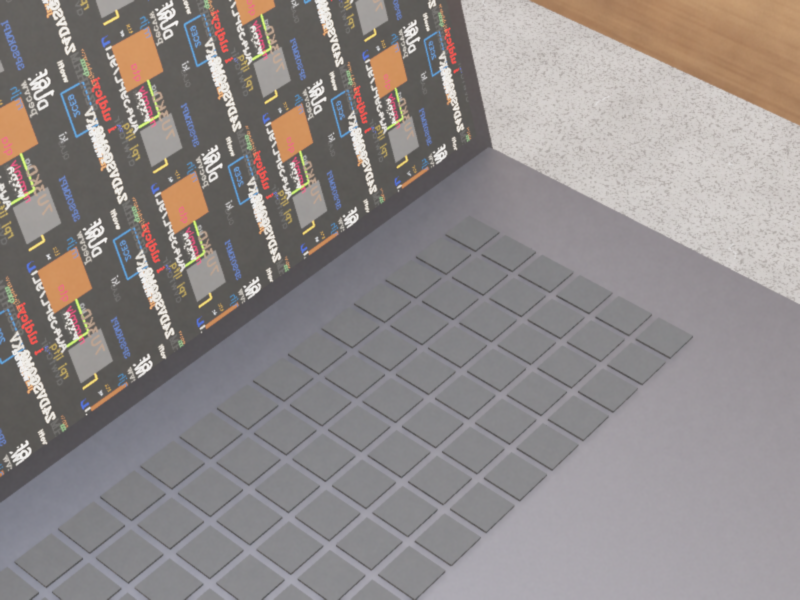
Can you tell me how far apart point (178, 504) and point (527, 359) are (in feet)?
0.48

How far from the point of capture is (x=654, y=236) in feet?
2.22

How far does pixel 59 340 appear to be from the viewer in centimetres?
56.7

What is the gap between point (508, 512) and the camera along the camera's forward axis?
1.847 ft

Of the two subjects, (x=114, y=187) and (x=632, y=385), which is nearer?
(x=114, y=187)

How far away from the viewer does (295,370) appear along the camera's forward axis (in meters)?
0.61

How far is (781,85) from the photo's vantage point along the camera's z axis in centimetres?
91.1

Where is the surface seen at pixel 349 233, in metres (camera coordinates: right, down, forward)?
(-0.021, -0.027, 0.665)

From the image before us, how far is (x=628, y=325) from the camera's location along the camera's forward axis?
0.63 metres

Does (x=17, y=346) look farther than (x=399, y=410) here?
No

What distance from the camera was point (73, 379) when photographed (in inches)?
22.63

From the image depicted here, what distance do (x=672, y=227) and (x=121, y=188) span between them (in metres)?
0.25

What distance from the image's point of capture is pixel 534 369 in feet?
2.02

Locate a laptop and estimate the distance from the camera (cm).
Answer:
(354, 332), 62.8 cm

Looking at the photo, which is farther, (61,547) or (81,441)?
(81,441)

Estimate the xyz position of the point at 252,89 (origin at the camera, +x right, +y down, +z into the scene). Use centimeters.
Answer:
(-5.5, -7.9, 61.0)

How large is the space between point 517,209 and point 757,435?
0.500 feet

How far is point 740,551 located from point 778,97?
428mm
